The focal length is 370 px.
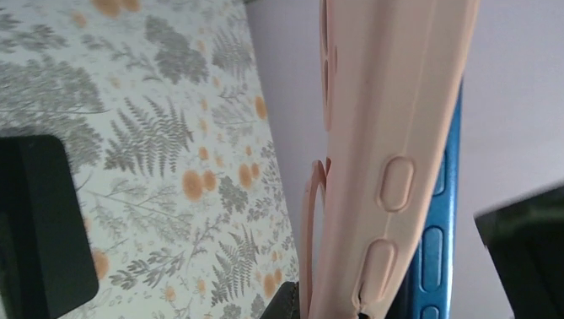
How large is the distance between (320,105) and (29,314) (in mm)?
615

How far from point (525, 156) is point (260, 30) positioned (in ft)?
1.970

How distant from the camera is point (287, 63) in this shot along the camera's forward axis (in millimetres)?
801

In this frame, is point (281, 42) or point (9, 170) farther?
point (281, 42)

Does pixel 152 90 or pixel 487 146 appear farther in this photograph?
pixel 487 146

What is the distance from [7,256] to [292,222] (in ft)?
1.843

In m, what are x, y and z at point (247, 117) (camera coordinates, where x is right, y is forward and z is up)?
(-0.062, 0.682, 0.076)

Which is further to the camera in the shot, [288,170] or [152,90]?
[288,170]

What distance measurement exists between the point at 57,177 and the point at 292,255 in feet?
1.707

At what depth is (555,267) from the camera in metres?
0.184

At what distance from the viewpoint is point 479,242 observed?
69.9 centimetres

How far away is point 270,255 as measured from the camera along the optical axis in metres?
0.666

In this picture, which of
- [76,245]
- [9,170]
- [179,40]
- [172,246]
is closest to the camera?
[9,170]

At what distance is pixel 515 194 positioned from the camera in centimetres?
66.6

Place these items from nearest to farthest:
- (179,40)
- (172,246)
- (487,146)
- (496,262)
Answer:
(496,262) < (172,246) < (179,40) < (487,146)

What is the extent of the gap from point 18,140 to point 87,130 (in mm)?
73

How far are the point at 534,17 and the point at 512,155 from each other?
25.4cm

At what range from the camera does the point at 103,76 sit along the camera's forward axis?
0.401 meters

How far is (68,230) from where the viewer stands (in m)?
0.323

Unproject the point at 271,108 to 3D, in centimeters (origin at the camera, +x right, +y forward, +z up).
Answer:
(-2.2, 82.0, 11.3)

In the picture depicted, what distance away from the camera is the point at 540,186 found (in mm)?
649

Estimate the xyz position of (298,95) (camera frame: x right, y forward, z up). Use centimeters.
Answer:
(3.9, 79.9, 13.8)

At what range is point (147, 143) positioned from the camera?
439mm
